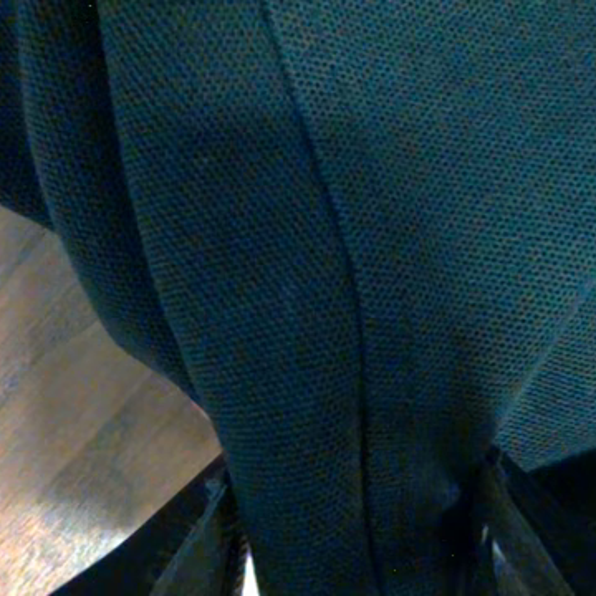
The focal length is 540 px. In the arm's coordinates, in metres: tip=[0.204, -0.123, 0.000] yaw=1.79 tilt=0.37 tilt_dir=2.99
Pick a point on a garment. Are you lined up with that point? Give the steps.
Garment: at (464, 225)
Where the gripper would land: (356, 492)
Error right in the picture ≈ 0.013 m
Error up in the picture ≈ 0.046 m
Picture right, in the arm's axes = (cos(yaw), sin(yaw)) = (cos(1.79), sin(1.79)) = (-0.217, 0.976)
Picture up, in the arm's axes = (-sin(yaw), cos(yaw)) = (-0.976, -0.217)
Move = error right × picture right + error up × picture up = 0.013 × (-0.217, 0.976) + 0.046 × (-0.976, -0.217) = (-0.048, 0.003) m
Goal = tip + move = (0.204, -0.123) + (-0.048, 0.003) = (0.156, -0.120) m
Length of the move = √((-0.048)² + 0.003²) = 0.048 m
Lined up (within 0.02 m)? 0.048 ≥ 0.02, so no
